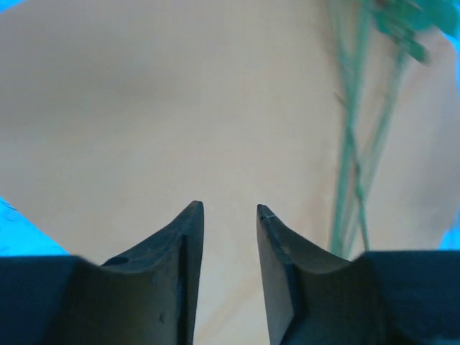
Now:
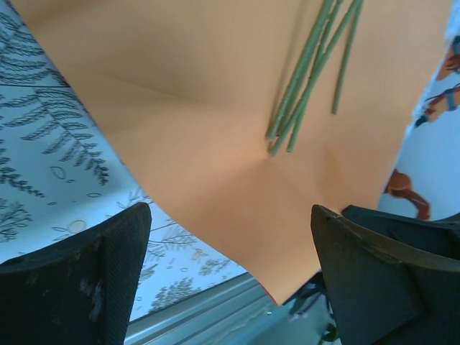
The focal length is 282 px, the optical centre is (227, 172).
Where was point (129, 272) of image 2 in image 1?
on the gripper
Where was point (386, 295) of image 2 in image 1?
on the gripper
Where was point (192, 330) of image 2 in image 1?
out of view
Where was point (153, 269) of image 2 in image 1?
out of view
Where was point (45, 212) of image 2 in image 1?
out of view
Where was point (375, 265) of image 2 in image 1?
on the gripper
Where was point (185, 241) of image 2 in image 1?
out of view
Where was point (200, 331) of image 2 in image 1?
out of view
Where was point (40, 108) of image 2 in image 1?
out of view
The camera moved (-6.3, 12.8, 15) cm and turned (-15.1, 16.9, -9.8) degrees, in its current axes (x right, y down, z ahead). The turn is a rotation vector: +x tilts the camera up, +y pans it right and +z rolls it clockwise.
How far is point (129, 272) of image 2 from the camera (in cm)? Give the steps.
Match in image 1: it moves with the camera, so can't triangulate
Depth by eye ≈ 11.9 cm
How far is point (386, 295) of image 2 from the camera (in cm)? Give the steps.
Match in image 1: it moves with the camera, so can't triangulate
Depth by eye ≈ 7.5 cm
